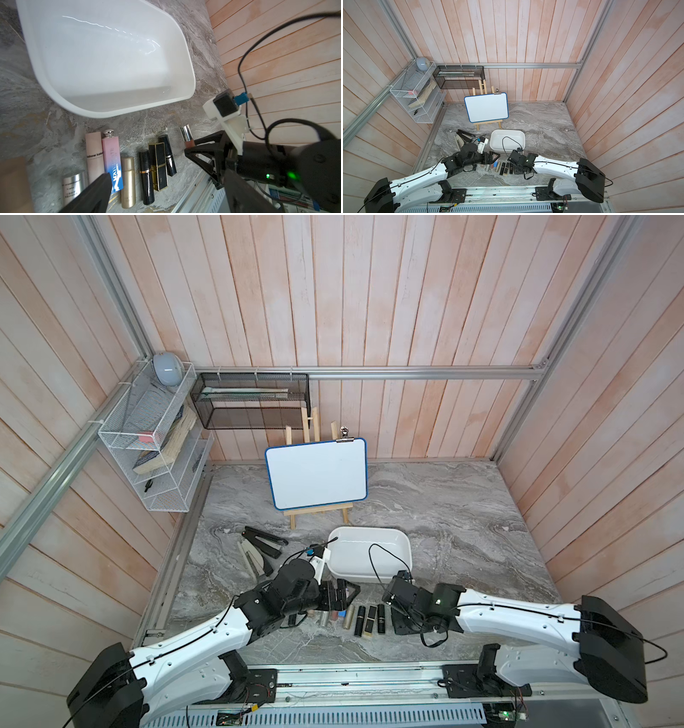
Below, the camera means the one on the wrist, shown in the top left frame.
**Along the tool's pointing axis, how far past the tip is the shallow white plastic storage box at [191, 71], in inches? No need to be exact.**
About 8in along the axis.

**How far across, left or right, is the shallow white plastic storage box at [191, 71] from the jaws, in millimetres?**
51mm to the right to line up with the shallow white plastic storage box at [191, 71].

